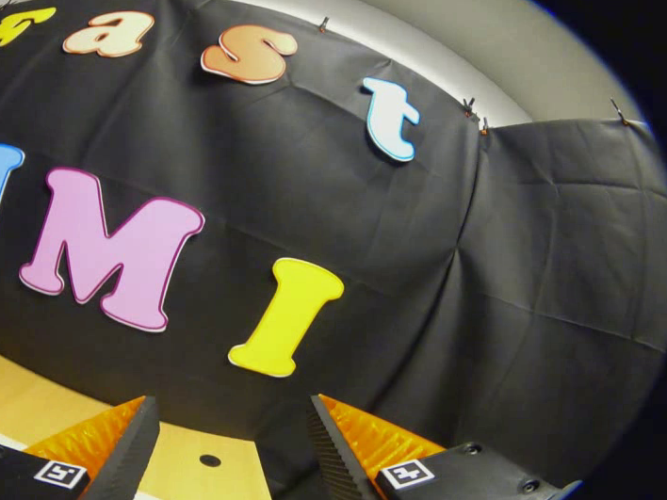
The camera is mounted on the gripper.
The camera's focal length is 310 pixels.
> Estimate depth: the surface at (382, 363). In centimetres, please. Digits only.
76.8
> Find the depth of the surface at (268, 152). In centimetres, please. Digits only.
54.8
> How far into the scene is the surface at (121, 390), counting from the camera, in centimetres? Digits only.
48.8
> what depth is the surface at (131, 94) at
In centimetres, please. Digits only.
42.2
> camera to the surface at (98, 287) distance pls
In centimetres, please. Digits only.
43.3
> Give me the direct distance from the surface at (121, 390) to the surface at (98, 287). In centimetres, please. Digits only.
29.8
